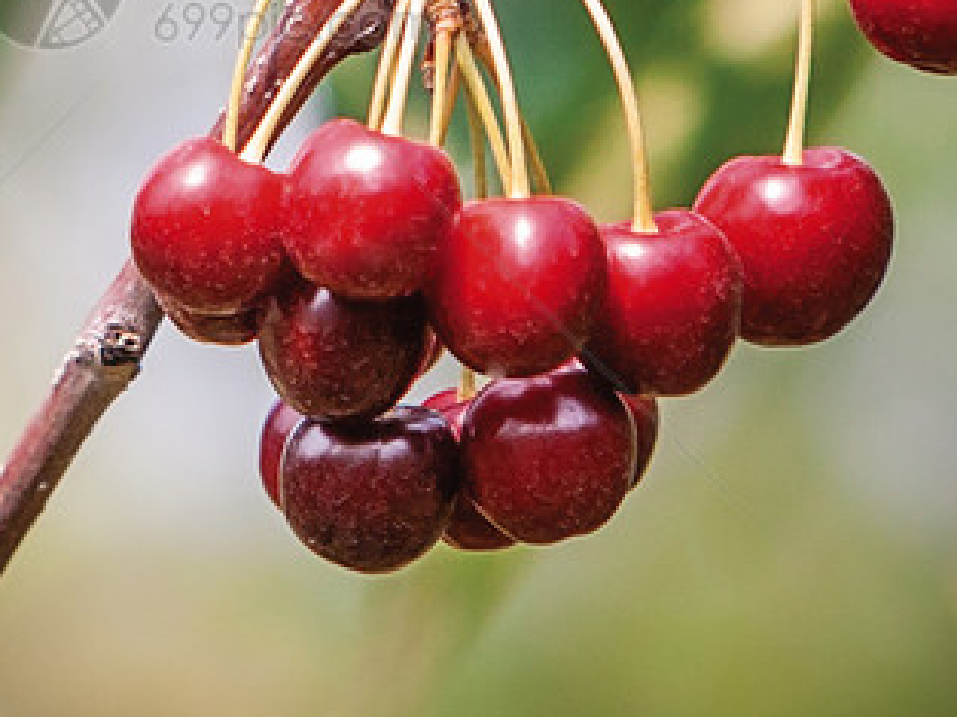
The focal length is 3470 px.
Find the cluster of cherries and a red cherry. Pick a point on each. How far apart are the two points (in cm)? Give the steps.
Cluster of cherries: pixel (489, 306), depth ≈ 36.5 cm
Red cherry: pixel (803, 239), depth ≈ 38.0 cm
Gap in the image plane ≈ 3.6 cm
Depth gap = 38.0 - 36.5 = 1.5 cm
Straight-line distance = √(gap in the image plane² + depth gap²) = √(3.6² + 1.5²) = 3.9 cm
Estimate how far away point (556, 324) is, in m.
0.362
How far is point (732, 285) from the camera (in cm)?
37.3
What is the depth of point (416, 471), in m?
0.376
